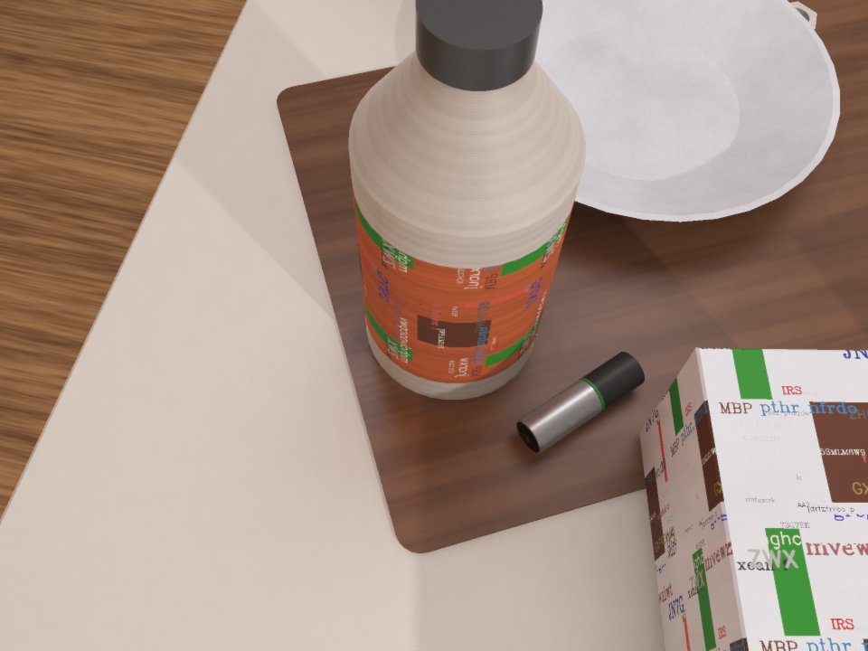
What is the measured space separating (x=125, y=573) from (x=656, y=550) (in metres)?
0.181

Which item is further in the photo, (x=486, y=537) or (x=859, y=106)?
(x=859, y=106)

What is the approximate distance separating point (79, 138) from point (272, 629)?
1.084 metres

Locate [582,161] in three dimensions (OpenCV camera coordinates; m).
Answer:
(0.042, -0.046, 0.235)

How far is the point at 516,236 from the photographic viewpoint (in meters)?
0.227

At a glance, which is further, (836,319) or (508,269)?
(836,319)

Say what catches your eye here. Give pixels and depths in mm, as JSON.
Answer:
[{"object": "bottle", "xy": [462, 197], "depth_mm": 218}]

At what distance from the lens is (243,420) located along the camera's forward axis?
1.027 feet

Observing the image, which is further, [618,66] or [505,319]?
[618,66]

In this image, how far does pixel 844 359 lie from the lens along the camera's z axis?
0.817 ft

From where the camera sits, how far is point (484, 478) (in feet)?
0.994

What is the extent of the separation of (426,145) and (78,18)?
1298 mm

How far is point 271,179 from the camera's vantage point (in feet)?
1.204

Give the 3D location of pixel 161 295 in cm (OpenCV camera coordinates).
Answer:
(-11.0, -1.2, 33.8)

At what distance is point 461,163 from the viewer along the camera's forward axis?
214 mm

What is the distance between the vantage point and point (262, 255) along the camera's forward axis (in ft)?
1.142

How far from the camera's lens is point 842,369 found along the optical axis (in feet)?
0.812

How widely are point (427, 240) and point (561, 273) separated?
13.0cm
